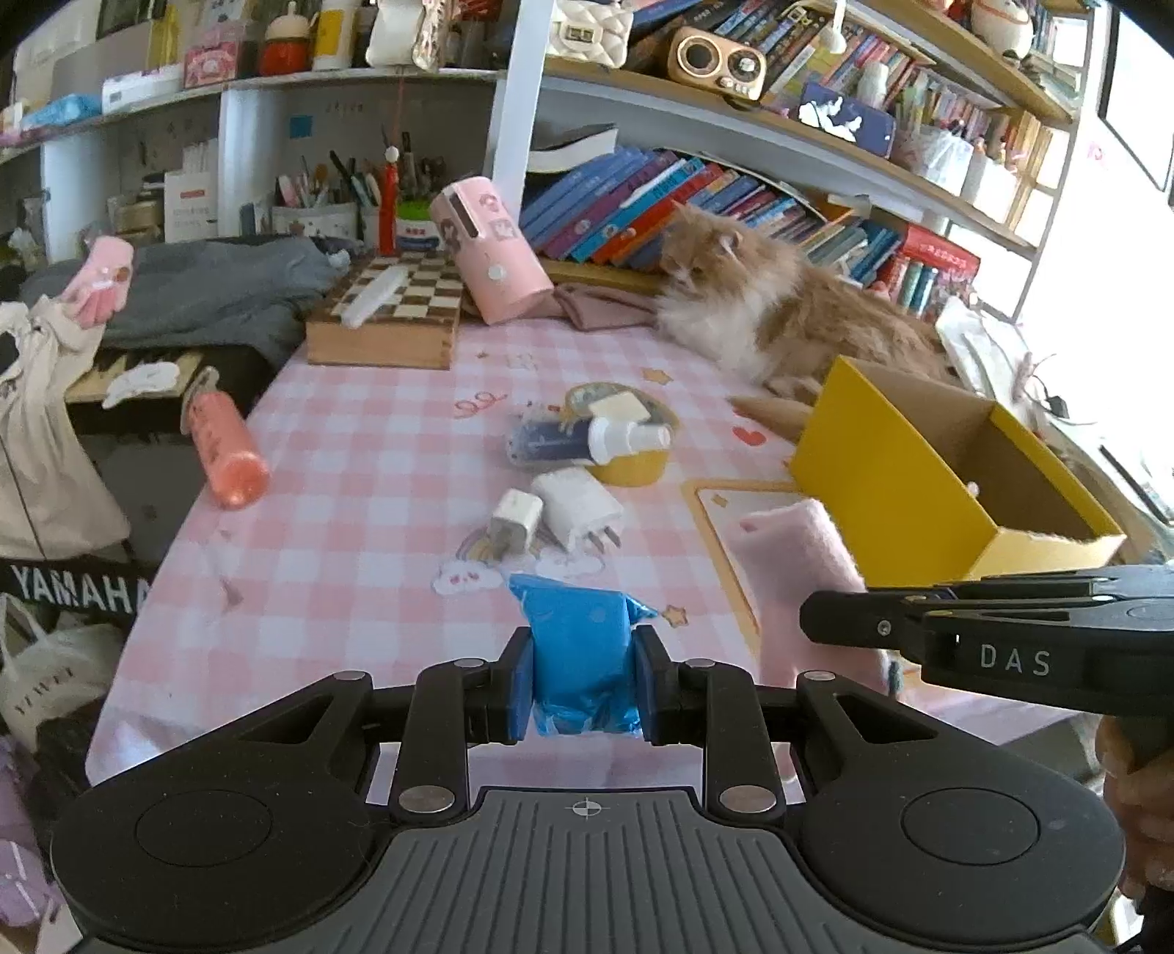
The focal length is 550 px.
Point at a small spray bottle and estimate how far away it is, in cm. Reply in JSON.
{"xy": [588, 441], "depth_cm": 35.2}
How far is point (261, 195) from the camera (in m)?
0.644
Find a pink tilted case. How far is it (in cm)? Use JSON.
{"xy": [491, 249], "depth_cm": 52.9}
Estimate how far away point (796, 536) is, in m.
0.189
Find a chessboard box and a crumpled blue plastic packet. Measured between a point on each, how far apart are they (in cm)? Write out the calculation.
Chessboard box: pixel (389, 314), depth: about 46.8 cm
Crumpled blue plastic packet: pixel (580, 645), depth: about 13.1 cm
Difference across the image: about 28.3 cm
Depth difference = 46.8 - 13.1 = 33.7 cm
Total distance = sqrt(difference across the image^2 + depth difference^2) = sqrt(28.3^2 + 33.7^2) = 44.0 cm
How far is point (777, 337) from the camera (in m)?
0.590
